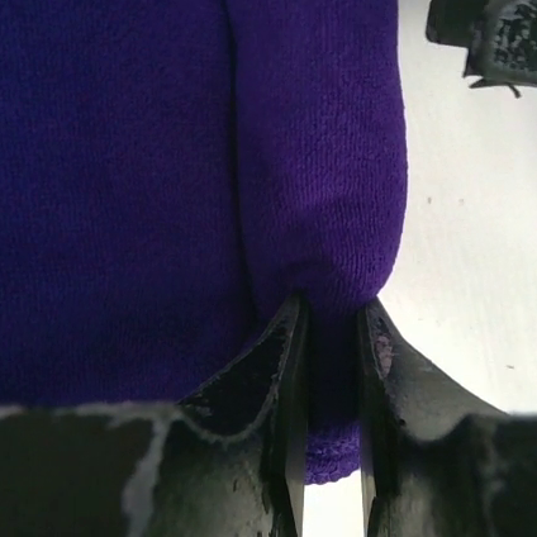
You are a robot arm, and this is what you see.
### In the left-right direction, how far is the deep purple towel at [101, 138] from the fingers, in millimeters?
49 millimeters left, roughly.

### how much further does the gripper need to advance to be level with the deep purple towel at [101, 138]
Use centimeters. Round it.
Close to 1 centimeter.

